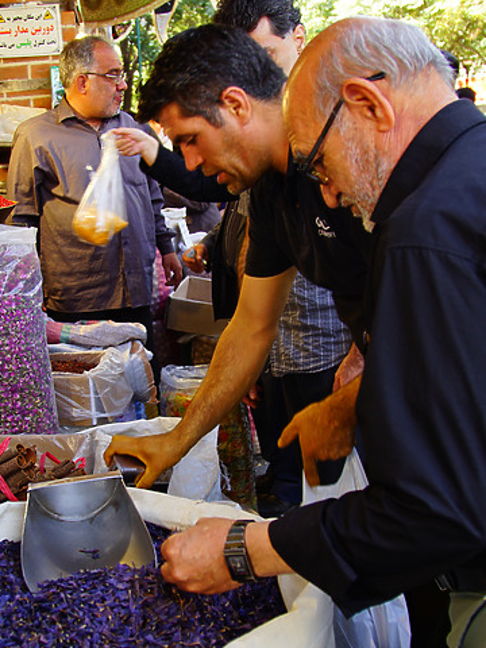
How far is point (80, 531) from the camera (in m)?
1.649
